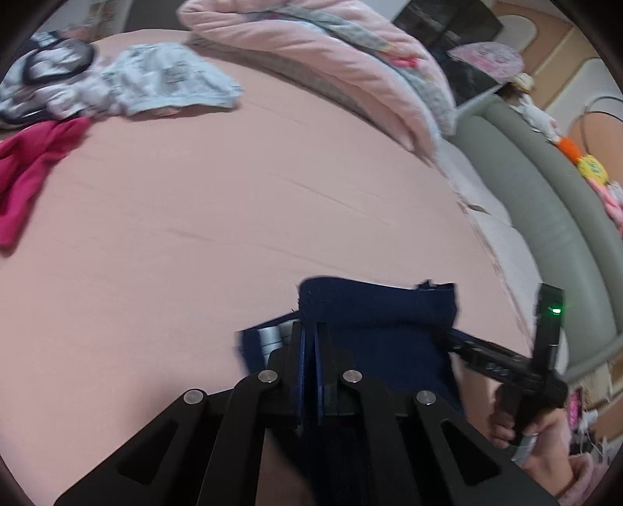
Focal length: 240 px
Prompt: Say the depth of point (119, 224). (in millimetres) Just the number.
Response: 159

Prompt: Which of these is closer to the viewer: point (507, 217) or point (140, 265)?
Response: point (140, 265)

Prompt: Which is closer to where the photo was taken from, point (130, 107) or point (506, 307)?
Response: point (130, 107)

